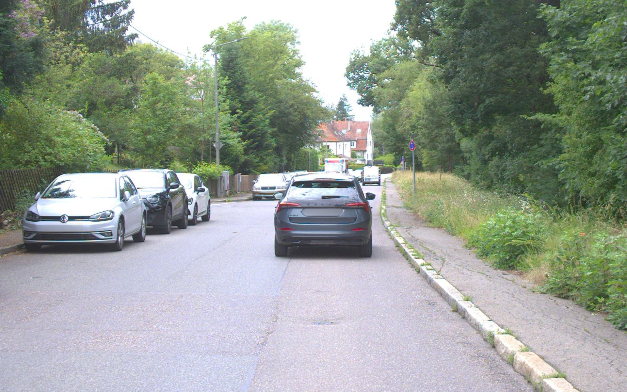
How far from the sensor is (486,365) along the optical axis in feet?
28.9

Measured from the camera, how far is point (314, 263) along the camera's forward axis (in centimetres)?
1822

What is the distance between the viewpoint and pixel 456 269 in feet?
53.0

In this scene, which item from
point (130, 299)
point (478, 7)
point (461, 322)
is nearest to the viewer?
point (461, 322)

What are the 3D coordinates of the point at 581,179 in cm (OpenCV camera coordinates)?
(630, -28, 2611)

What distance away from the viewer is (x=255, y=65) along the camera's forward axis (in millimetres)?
74435

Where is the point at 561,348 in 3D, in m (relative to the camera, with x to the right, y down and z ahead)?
(2.00, 1.24, 8.94)

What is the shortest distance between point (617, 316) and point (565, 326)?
3.74 ft

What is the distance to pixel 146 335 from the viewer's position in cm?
1016

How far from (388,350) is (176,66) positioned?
53.9 m

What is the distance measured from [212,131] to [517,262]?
48631 millimetres

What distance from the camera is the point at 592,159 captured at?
895 inches

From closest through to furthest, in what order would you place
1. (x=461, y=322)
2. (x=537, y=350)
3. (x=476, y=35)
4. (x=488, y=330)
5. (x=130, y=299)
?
1. (x=537, y=350)
2. (x=488, y=330)
3. (x=461, y=322)
4. (x=130, y=299)
5. (x=476, y=35)

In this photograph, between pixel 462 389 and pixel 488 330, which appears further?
pixel 488 330

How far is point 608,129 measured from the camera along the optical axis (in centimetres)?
2258

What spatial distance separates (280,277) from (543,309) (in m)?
4.98

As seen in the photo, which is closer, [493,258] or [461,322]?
[461,322]

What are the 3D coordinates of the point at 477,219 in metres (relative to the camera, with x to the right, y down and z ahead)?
(3.63, 0.58, 24.37)

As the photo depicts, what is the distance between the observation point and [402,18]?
176 feet

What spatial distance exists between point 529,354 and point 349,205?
10082 millimetres

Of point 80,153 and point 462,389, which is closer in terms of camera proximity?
point 462,389

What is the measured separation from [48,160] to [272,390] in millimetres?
22251

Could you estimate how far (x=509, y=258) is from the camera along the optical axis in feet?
55.2
